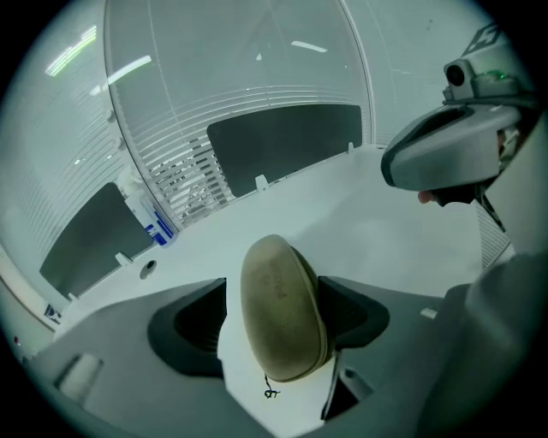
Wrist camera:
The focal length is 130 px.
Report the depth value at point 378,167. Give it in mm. 419 millimeters
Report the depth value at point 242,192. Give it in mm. 426 millimeters
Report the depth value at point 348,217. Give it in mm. 255 millimeters
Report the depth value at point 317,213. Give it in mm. 293 millimeters
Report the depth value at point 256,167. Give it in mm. 409 millimeters
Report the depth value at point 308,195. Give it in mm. 362 millimeters
